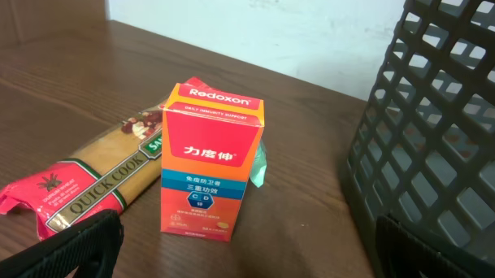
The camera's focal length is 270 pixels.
sideways offset of the orange Redoxon box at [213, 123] from fingertips (m; use signs: + is left) = 0.02
the orange Redoxon box depth along approach from the jaw tips (m) = 0.09
